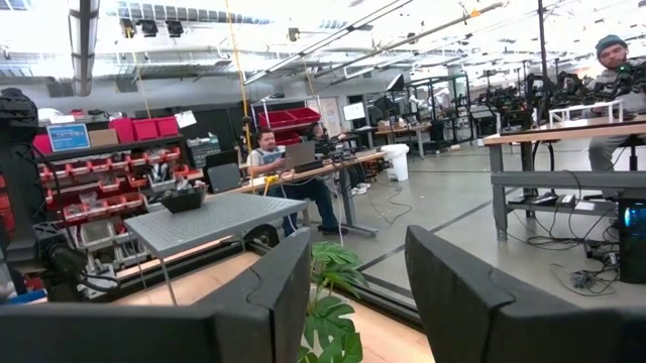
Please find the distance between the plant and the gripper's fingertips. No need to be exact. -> Approx. 26 cm.
